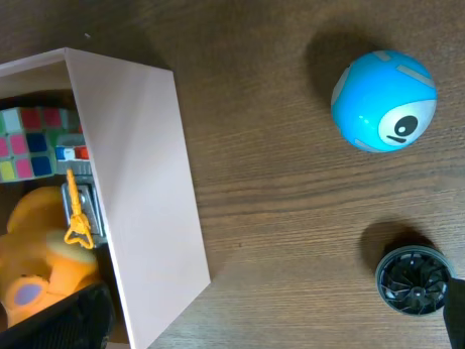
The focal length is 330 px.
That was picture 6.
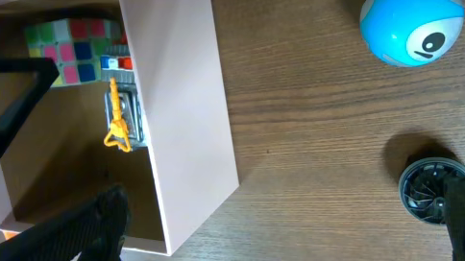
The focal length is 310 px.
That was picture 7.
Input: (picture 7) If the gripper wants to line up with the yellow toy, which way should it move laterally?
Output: left
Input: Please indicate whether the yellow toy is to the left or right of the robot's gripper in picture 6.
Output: left
